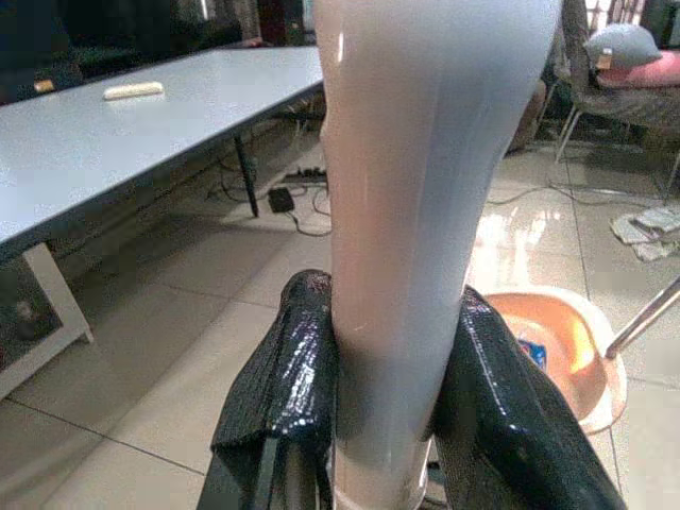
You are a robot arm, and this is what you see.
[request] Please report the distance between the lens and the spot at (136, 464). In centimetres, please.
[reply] 86 centimetres.
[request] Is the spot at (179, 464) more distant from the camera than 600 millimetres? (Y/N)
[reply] Y.
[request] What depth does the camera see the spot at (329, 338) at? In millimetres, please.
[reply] 65 millimetres.
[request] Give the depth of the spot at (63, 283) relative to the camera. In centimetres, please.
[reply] 108 centimetres.
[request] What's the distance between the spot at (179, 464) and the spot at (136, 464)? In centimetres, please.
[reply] 9 centimetres.
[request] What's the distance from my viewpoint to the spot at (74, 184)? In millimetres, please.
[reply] 490 millimetres.
